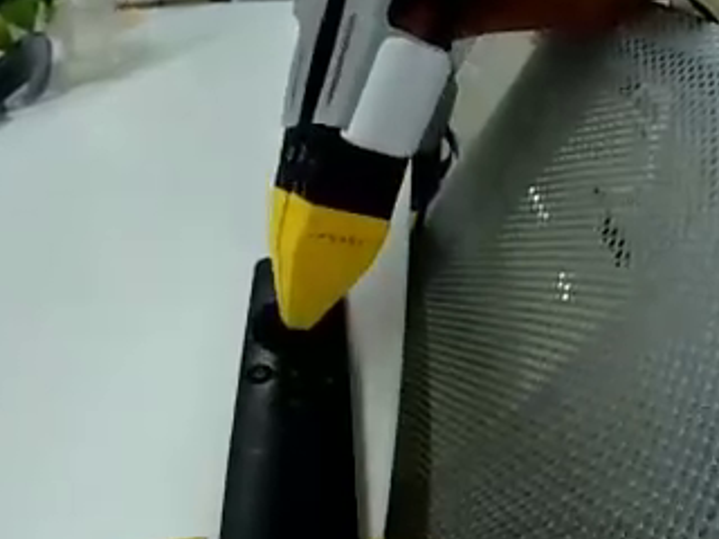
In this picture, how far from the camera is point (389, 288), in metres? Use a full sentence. From where the picture was taken, point (389, 288) is about 0.217 m away.
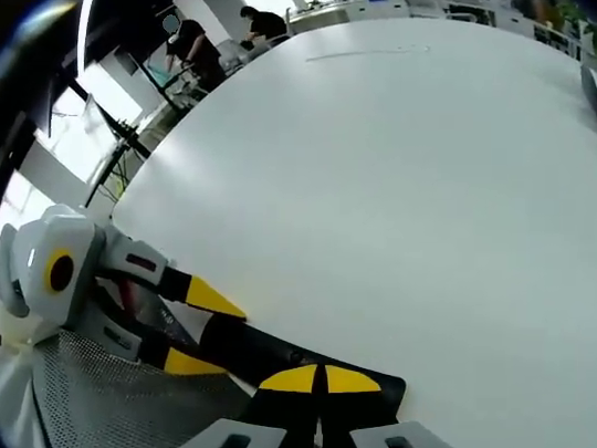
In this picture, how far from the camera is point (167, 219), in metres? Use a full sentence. From where the picture was taken, point (167, 219) is about 0.331 m away.
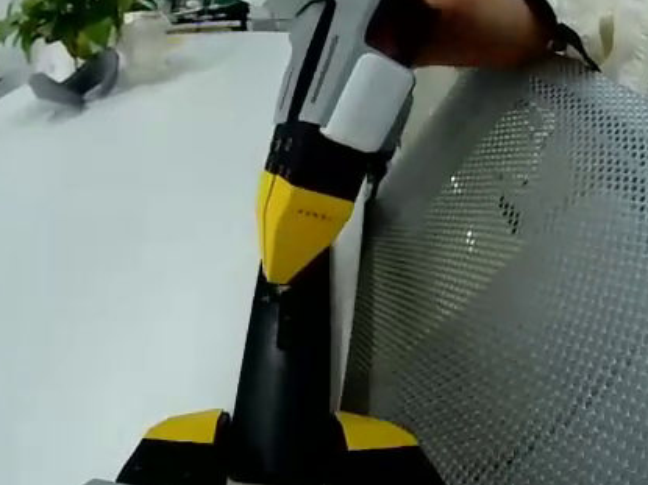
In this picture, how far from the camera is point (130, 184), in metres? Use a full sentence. From where the picture was taken, point (130, 184) is about 0.241 m away.
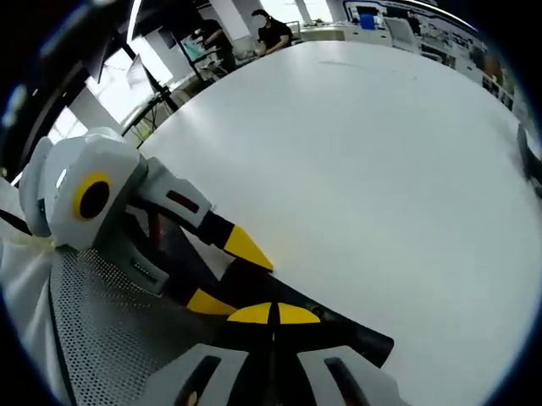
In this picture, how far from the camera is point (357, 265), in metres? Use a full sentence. From where the picture was taken, point (357, 265) is about 0.136 m away.
